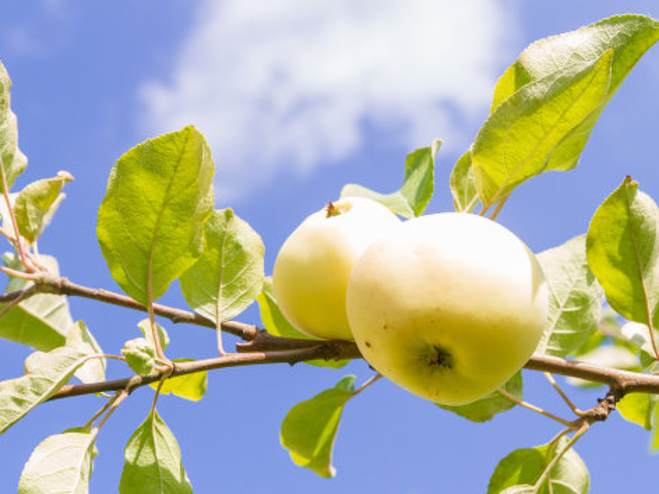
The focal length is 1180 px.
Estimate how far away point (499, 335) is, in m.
0.370
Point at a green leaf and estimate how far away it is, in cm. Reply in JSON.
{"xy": [585, 50], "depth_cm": 41.2}
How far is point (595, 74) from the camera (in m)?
0.383
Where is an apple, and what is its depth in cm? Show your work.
Location: (447, 306)
Opposite edges: (348, 310), (546, 302)
Apparent span = √((546 − 348)² + (310 − 302)²) = 198 px
True span ≈ 6.3 cm
Depth = focal length × true span ÷ apparent span = 1180 × 6.3 ÷ 198 = 37.5 cm
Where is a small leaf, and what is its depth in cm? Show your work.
Location: (157, 212)
Opposite edges: (130, 295), (183, 129)
Apparent span = √((183 − 130)² + (295 − 129)²) = 174 px
True span ≈ 6.0 cm
Depth = focal length × true span ÷ apparent span = 1180 × 6.0 ÷ 174 = 40.7 cm
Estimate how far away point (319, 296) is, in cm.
42.9
